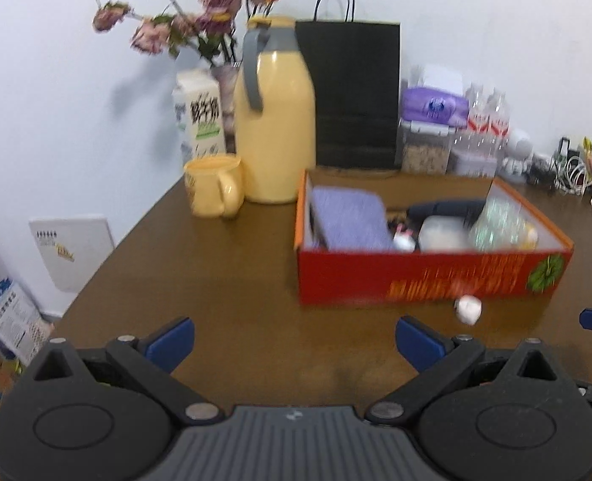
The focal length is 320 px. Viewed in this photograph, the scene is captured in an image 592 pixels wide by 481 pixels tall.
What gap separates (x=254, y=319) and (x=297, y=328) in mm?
44

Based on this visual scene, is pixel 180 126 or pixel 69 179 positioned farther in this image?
pixel 69 179

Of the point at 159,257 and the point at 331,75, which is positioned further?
the point at 331,75

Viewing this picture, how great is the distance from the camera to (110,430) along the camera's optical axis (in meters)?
0.05

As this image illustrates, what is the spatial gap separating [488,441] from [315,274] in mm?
247

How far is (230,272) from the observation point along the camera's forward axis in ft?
1.22

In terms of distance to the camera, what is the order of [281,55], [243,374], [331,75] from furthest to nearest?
[331,75], [281,55], [243,374]

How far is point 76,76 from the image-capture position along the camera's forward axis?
2.108 ft

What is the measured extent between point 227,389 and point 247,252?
8.02 inches

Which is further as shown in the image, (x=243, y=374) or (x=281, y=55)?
(x=281, y=55)

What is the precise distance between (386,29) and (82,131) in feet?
2.74

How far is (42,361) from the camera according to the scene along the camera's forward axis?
0.218 ft

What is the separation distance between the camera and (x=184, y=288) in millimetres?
346

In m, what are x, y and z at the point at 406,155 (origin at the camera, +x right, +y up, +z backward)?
(0.229, 0.176, -0.609)

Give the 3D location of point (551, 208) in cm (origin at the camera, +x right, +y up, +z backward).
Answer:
(56.7, 7.2, -53.0)

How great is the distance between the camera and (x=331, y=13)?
56.9cm

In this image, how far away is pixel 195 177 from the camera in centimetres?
46.6

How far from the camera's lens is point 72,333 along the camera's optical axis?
0.28 meters

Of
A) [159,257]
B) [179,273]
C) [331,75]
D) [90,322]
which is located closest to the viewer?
[90,322]

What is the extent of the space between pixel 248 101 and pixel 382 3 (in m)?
0.43

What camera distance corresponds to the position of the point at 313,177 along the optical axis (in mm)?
476

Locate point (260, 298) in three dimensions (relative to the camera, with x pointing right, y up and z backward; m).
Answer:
(-0.038, -0.061, -0.330)

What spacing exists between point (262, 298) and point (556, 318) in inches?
13.69
